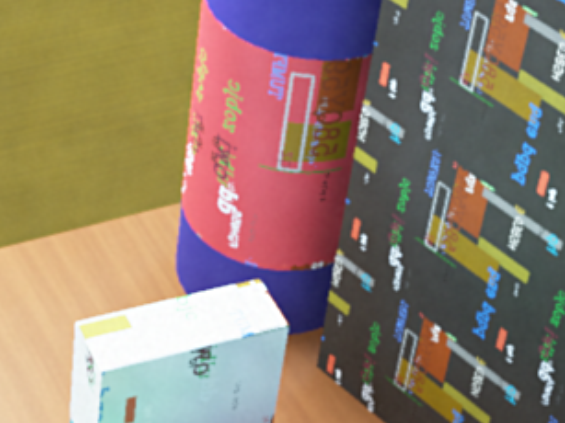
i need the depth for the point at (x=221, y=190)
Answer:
It's about 80.9cm away.
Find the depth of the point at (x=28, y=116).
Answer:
Looks like 120.6cm.
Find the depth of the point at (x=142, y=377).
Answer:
Somewhere near 71.9cm.
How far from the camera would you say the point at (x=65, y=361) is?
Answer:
The point at (x=65, y=361) sits about 82.4cm away.
